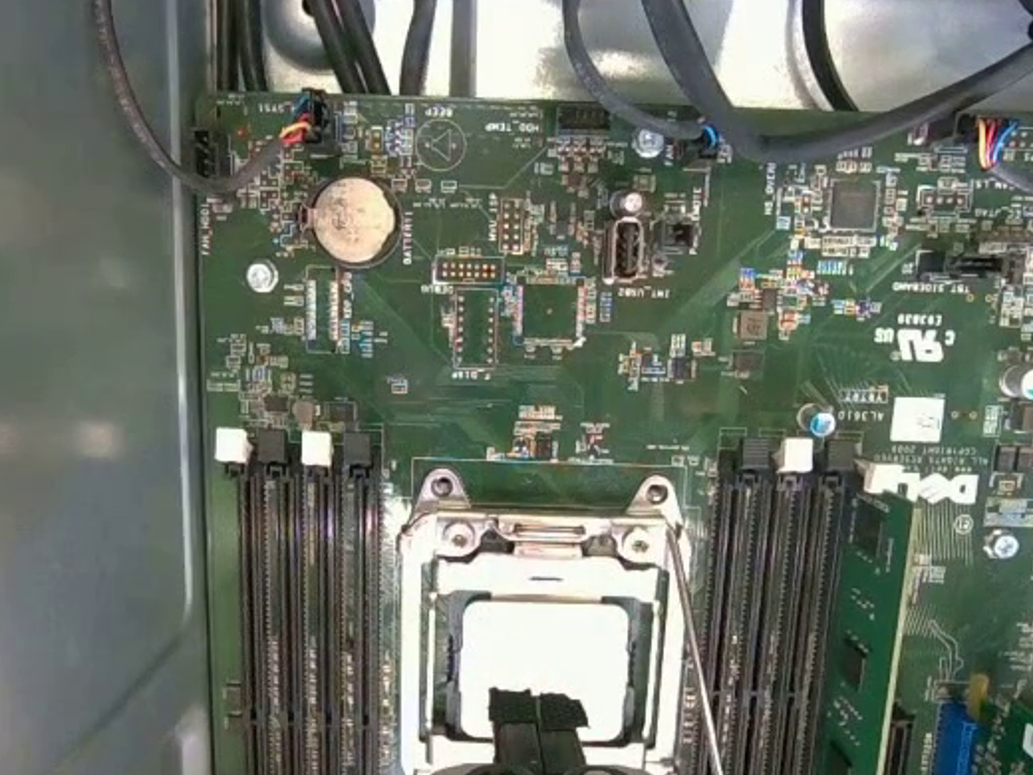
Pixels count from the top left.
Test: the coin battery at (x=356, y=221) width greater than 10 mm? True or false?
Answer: true
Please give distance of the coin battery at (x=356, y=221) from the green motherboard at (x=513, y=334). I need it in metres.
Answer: 0.048 m
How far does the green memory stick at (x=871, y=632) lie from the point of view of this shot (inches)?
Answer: 7.4 in
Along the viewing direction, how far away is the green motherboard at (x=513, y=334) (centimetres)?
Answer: 20.1 cm
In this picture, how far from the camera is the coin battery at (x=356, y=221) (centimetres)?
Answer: 19.0 cm
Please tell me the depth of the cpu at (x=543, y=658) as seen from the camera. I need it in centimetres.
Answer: 20.6 cm
